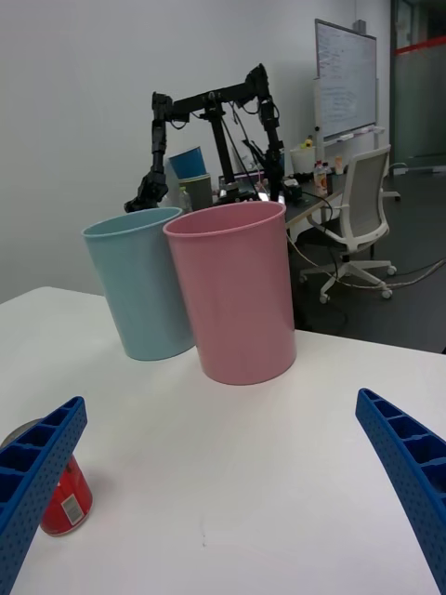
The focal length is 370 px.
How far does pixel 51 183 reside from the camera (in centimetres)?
162.8

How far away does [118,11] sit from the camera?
181.0 cm

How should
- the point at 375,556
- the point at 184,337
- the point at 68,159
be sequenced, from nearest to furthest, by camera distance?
1. the point at 375,556
2. the point at 184,337
3. the point at 68,159

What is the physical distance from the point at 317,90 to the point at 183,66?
1.417m

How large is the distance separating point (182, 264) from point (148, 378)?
0.206m

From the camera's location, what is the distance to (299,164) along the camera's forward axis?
9.555ft

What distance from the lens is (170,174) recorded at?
2.172 metres

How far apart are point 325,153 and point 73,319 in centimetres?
347.1

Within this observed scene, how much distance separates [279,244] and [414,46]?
7251mm

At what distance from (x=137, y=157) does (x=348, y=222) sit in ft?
4.319

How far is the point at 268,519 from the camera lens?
1.074ft

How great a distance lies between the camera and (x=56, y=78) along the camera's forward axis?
159.6cm

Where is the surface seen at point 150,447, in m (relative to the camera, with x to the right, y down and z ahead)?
(-0.082, 0.175, 0.433)

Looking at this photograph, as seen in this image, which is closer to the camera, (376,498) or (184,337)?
(376,498)

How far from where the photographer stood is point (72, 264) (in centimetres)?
174.5

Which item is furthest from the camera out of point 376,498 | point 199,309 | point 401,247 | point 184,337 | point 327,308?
point 401,247

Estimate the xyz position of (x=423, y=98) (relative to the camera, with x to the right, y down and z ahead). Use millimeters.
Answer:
(3336, -3312, 5896)

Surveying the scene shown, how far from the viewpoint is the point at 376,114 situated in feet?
14.354

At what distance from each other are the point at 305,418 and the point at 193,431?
0.135m

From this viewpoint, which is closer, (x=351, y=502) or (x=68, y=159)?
(x=351, y=502)

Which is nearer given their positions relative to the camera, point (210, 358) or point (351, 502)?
point (351, 502)

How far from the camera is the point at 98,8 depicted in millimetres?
1722

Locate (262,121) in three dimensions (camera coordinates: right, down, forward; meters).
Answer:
(0.126, -0.523, 1.060)
